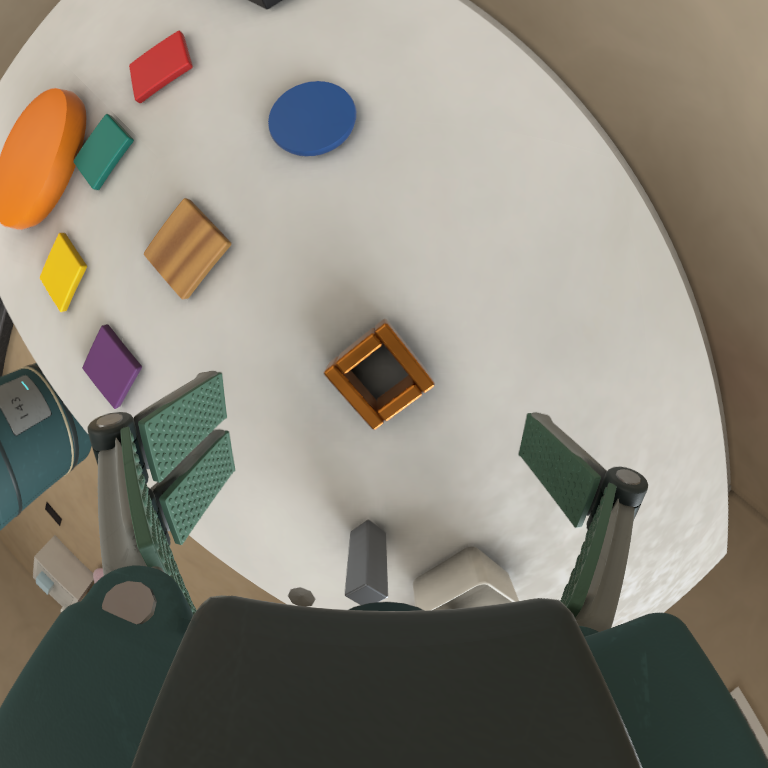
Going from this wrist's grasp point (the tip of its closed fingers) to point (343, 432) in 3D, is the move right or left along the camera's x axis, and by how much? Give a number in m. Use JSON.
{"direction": "left", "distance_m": 0.026}

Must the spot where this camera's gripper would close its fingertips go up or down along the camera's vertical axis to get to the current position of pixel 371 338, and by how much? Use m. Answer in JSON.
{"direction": "up", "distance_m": 0.053}

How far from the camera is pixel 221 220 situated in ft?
0.658

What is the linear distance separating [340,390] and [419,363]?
53 mm

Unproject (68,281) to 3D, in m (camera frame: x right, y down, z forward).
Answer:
(-0.283, -0.092, 0.195)

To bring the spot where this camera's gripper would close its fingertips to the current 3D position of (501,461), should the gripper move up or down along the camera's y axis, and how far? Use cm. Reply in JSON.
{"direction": "down", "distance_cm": 3.9}

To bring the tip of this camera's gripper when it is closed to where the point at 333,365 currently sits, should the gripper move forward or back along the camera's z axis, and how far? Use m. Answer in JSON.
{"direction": "forward", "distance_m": 0.035}

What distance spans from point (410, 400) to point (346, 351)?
5.2cm

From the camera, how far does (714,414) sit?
259 millimetres

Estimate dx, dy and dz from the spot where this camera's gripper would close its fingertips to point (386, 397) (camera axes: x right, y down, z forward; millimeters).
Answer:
(6, -16, 55)

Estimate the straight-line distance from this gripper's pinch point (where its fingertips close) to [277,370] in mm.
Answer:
102

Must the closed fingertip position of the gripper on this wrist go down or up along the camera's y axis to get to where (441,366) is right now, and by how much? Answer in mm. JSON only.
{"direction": "up", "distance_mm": 38}

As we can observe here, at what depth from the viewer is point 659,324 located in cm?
22.7

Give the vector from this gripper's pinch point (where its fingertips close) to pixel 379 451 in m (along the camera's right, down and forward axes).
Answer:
(0.001, 0.027, 0.083)

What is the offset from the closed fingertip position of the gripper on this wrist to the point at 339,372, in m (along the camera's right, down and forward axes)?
(-0.024, -0.033, 0.036)

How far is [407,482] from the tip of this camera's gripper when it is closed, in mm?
110

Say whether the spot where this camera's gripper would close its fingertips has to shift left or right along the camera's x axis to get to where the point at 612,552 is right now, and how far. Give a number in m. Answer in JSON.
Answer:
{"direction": "right", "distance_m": 0.074}

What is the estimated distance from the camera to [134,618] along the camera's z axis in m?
0.032

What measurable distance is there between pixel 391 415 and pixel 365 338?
53 millimetres

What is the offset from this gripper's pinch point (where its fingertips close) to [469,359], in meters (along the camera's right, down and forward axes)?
(0.066, -0.043, 0.061)
